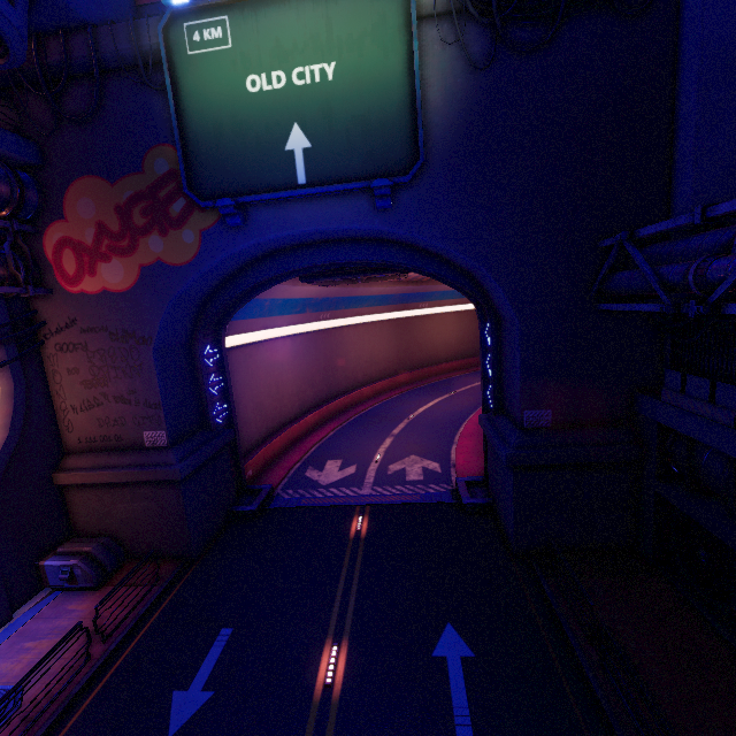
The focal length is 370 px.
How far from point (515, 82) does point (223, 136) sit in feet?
30.0

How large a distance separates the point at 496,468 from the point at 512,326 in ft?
19.9

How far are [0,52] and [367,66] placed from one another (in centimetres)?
1004

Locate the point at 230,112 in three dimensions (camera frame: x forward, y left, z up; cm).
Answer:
(1145, 427, 796)

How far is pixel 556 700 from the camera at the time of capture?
8.62 meters

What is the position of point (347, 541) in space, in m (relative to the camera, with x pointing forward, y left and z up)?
(15.20, 0.83, -7.15)

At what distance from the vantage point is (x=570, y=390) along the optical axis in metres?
12.6

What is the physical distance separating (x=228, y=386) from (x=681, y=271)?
17.9 m

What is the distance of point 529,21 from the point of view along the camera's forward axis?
10.5m

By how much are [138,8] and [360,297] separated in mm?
23131

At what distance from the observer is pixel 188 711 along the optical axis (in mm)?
9117

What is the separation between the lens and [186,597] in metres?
12.9

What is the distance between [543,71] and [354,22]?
5.78 metres

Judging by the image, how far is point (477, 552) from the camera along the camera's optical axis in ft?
45.3

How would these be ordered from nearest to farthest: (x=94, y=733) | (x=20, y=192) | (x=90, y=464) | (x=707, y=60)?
(x=94, y=733) < (x=707, y=60) < (x=20, y=192) < (x=90, y=464)

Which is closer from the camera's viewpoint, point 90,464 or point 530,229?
point 530,229

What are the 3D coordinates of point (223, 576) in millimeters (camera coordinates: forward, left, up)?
(13750, 5393, -7799)

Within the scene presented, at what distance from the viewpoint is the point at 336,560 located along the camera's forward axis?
14078 mm

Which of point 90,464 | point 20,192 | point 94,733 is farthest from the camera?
point 90,464

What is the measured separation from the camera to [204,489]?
15.7 m

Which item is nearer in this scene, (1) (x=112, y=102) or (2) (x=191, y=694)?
(2) (x=191, y=694)

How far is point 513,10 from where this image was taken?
1084 cm
